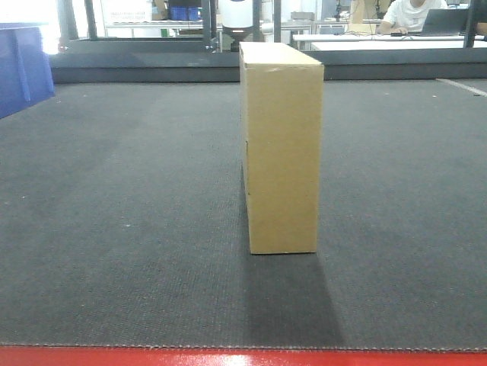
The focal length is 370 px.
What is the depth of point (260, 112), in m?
0.264
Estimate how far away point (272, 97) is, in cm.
25.9
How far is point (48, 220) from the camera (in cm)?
38.7
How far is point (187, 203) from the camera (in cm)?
41.2
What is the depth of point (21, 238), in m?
0.351
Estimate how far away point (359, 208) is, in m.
0.390
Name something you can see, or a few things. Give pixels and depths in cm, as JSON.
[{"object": "brown cardboard box", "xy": [282, 82], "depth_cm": 25.6}, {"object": "dark grey conveyor belt", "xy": [124, 206], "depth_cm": 40.7}, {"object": "blue plastic shelf bin", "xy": [27, 75], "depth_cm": 80.2}, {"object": "black metal frame post", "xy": [208, 45], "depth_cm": 175.2}]
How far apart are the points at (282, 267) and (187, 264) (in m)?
0.078
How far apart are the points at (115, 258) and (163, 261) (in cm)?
4.2
